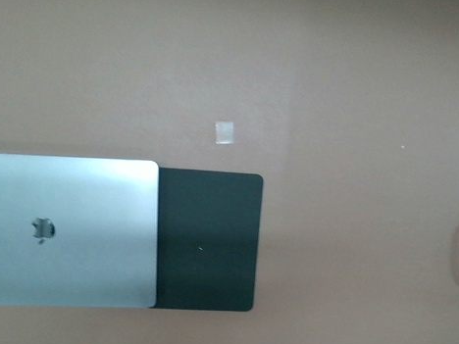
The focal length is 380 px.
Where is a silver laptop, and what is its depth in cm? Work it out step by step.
Pixel: (29, 230)
Opposite edges: (38, 304), (41, 156)
Size in pixels = sqrt((41 - 38)**2 + (304 - 156)**2) = 148 px
Actual size ~ 20.7 cm
Distance from the camera = focal length * actual size / size in pixels = 380 * 20.7 / 148 = 53.1 cm
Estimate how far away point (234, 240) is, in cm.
55.7
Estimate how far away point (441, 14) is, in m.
0.53
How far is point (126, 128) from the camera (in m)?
0.52
